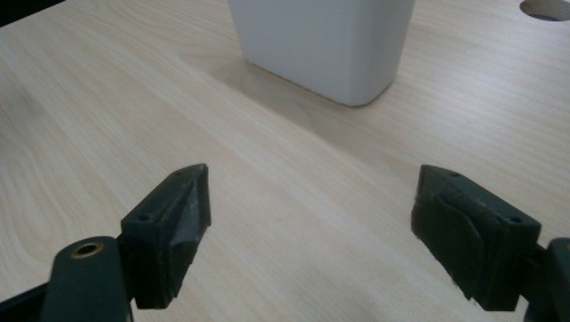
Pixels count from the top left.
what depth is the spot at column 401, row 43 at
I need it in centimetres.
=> 21.4
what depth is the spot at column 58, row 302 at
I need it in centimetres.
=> 4.8
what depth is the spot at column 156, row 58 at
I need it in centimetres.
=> 31.2
